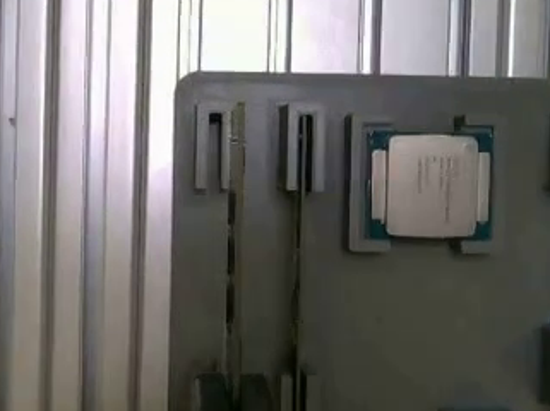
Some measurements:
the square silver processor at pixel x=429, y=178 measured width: 49 mm.
